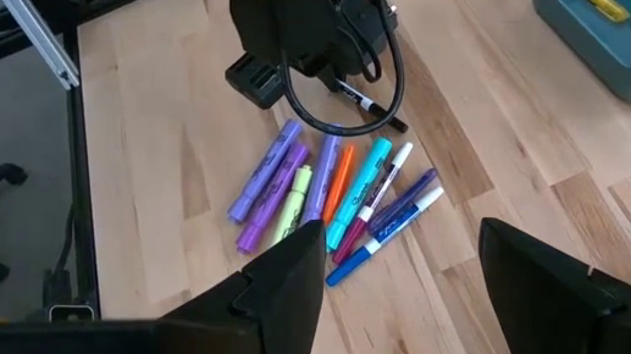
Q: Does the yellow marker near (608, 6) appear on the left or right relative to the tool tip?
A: right
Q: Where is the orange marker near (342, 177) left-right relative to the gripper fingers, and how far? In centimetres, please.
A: left 3.8
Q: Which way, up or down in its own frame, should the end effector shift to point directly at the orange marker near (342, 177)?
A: down
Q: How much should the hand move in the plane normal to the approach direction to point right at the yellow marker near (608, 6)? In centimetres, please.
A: right 24.0 / up 6.9
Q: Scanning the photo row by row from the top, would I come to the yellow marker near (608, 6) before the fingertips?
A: yes
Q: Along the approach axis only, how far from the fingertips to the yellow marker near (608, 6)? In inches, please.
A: 13.8
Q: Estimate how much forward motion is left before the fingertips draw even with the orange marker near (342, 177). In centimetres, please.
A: 26.7
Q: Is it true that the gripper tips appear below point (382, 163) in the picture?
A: yes
